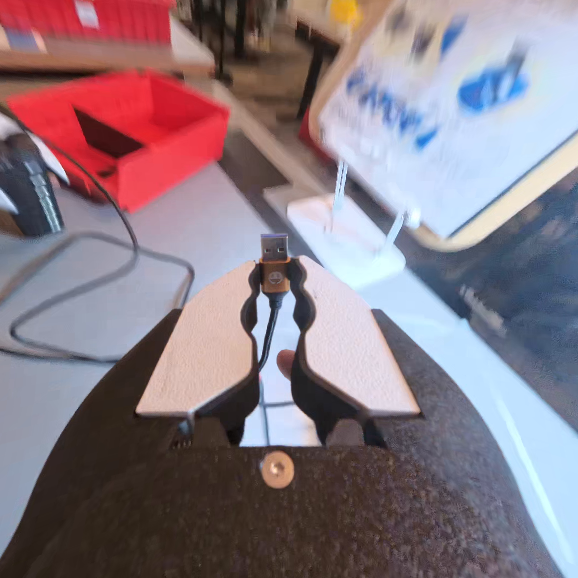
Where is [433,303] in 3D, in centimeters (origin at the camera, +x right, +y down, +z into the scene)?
(26.1, 2.4, 50.1)

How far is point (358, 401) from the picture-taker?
6.7 centimetres

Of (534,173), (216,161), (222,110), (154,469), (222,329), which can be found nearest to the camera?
(154,469)

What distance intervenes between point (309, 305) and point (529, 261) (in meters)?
2.007

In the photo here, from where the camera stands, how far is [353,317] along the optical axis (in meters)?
0.093

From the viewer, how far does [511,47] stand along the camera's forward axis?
0.927ft

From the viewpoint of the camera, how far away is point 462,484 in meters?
0.054

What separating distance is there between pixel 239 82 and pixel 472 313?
2.892 m

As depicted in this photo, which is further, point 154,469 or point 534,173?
point 534,173

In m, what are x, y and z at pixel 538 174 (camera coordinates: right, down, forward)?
(0.253, -0.117, 0.280)

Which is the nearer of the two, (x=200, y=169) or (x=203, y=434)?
(x=203, y=434)

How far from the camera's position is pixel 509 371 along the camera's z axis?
456mm

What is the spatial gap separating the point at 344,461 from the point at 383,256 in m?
0.517

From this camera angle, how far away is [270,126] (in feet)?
7.429

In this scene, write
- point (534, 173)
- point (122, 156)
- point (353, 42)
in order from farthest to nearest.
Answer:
point (122, 156) > point (353, 42) > point (534, 173)

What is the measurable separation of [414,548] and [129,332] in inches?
14.46

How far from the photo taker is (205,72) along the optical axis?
30.73 inches

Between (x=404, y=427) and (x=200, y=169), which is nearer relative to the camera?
(x=404, y=427)

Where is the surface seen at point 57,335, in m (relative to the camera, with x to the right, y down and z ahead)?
(-0.276, 0.054, 0.312)

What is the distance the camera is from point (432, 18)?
32.4cm

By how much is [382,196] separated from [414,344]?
33.7 centimetres

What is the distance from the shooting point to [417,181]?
351 mm

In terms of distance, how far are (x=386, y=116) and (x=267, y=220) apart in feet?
0.828
